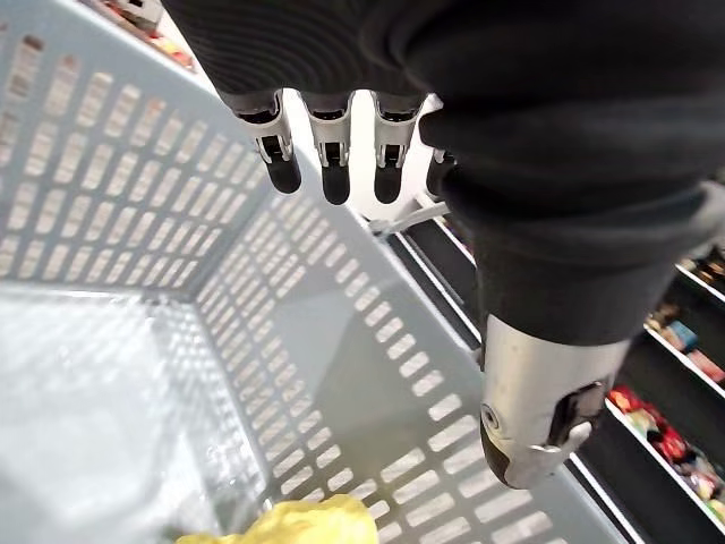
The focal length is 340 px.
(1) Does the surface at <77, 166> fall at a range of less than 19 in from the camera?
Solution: Yes
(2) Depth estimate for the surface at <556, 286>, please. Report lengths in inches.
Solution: 3 in.
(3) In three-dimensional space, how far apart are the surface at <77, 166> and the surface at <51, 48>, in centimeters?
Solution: Just about 7 cm.
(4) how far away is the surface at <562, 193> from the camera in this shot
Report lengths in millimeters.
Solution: Around 55 mm.
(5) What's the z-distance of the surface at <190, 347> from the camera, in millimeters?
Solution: 308 mm or so.
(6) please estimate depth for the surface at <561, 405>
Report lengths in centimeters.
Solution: The depth is 9 cm.
